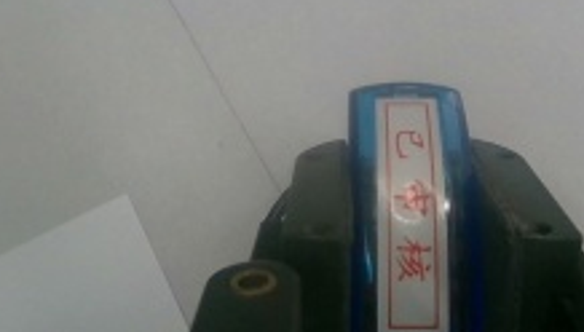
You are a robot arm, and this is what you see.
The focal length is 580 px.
The camera is separated from pixel 521,314 by 73 millimeters.
The camera is separated from pixel 52,6 by 190 millimeters.
The camera is separated from pixel 427,183 by 90 millimeters.
The camera is separated from pixel 483,129 by 164 millimeters.
The camera is separated from pixel 507,314 by 75 millimeters.
The camera is separated from pixel 277,57 by 178 millimeters.
